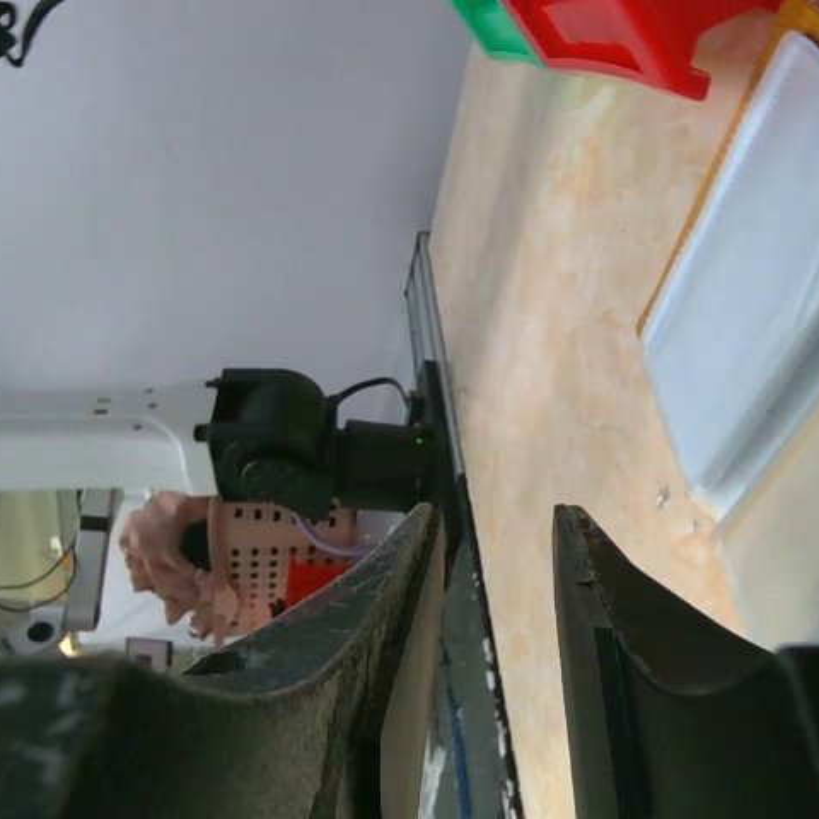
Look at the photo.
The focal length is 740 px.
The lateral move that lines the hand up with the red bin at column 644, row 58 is 1.4 in right.
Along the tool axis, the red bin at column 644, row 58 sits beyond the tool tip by 4.3 in.
